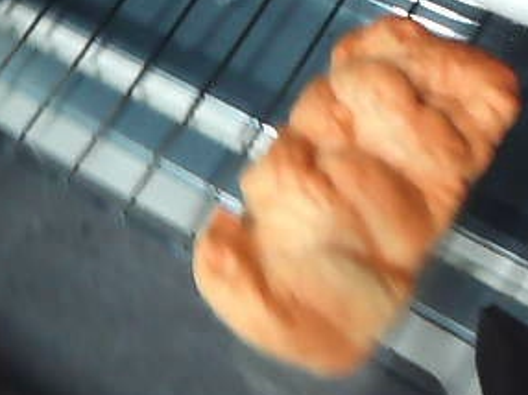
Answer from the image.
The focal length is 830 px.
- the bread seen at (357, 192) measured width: 5.0 centimeters
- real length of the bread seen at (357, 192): 9.9 centimeters
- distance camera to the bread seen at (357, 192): 21.3 centimeters
